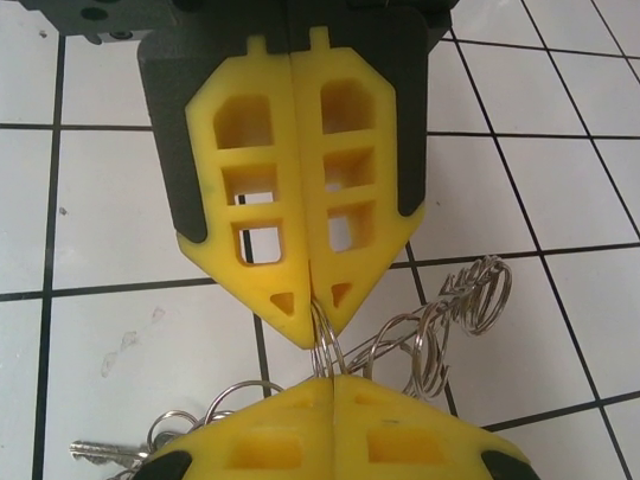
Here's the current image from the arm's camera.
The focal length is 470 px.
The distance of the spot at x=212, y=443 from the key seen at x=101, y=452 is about seventeen centimetres.
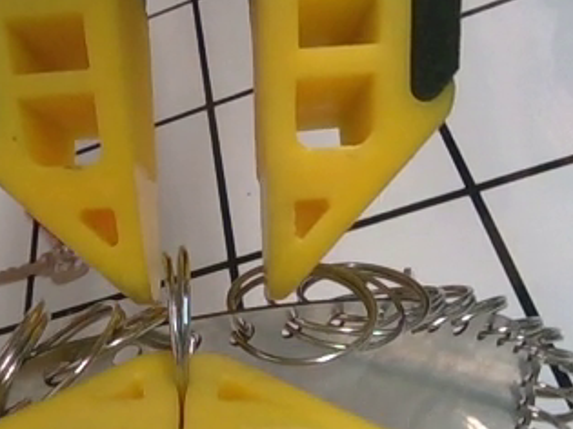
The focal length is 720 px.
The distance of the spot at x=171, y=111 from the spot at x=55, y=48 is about twenty-eight centimetres.
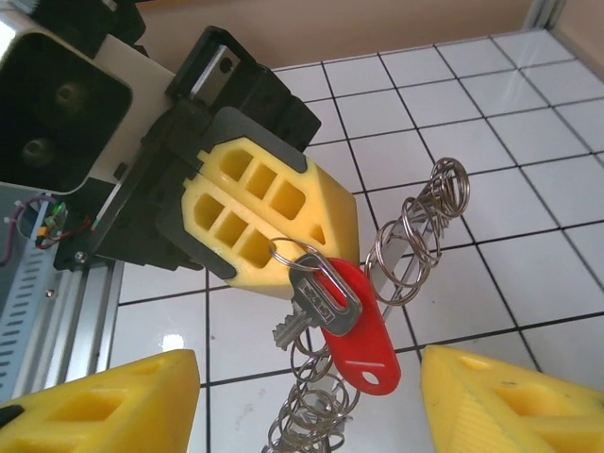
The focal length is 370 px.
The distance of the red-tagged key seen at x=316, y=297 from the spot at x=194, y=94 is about ten centimetres.
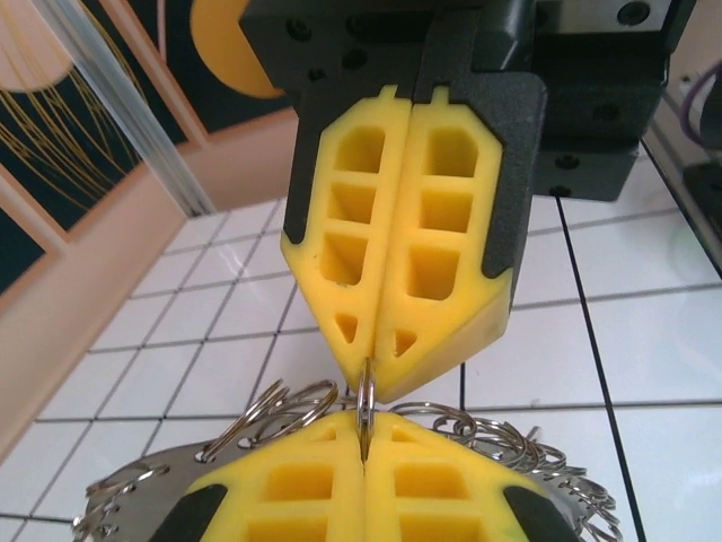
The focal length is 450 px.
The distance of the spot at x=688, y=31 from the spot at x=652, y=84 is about sixty-one centimetres.
